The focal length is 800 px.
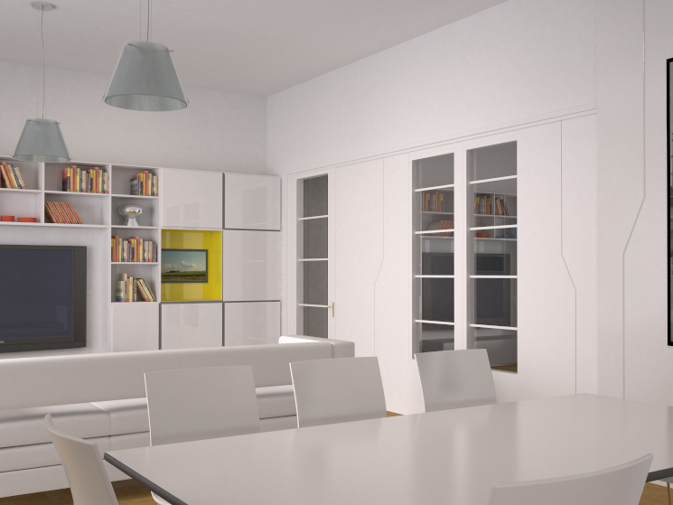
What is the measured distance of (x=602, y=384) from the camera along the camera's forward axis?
17.4 feet

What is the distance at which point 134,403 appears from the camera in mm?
4947

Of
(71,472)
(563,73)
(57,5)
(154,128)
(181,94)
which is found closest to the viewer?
(71,472)

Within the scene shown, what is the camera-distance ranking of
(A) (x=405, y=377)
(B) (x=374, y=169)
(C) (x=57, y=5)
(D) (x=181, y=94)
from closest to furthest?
(D) (x=181, y=94) → (C) (x=57, y=5) → (A) (x=405, y=377) → (B) (x=374, y=169)

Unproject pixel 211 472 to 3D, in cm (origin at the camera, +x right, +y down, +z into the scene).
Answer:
(-38, 67, 242)

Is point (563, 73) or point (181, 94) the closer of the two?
point (181, 94)

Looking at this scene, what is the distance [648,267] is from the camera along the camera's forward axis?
502 cm

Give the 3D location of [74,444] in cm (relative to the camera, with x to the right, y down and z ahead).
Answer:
(-63, 47, 195)

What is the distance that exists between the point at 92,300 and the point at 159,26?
3.12 m

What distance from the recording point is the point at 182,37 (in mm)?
7471

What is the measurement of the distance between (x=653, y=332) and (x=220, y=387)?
116 inches

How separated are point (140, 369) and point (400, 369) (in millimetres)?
3311

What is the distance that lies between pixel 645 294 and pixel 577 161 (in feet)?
3.88

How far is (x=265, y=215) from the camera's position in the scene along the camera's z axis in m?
9.46

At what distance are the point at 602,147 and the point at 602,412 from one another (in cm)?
247

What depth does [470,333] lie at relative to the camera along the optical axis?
22.2ft

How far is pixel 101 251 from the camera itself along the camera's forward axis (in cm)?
872

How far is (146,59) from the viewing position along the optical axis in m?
4.28

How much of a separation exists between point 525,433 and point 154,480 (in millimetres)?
1400

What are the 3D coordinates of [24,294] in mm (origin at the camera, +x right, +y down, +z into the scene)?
(-3164, 424, 8248)

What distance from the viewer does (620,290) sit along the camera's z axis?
17.1 feet

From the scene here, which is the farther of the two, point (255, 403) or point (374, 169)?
point (374, 169)
